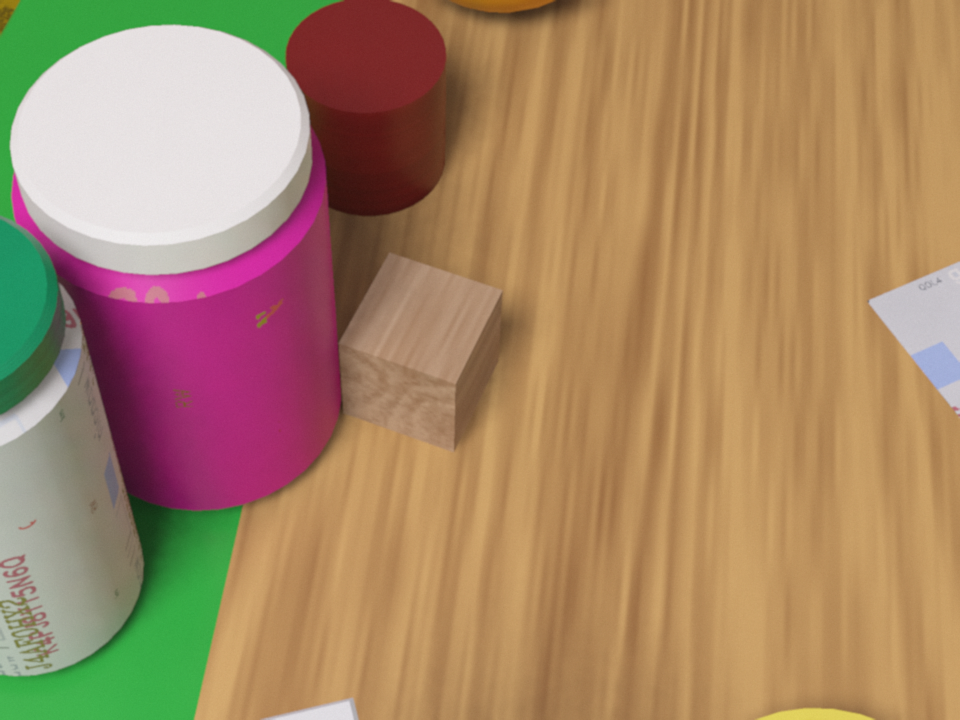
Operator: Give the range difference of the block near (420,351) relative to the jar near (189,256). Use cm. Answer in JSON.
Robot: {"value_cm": 8.4}
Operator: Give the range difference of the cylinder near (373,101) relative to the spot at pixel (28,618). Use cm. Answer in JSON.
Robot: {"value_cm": 9.0}
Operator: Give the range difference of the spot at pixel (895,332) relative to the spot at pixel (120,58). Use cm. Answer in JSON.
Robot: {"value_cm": 11.1}
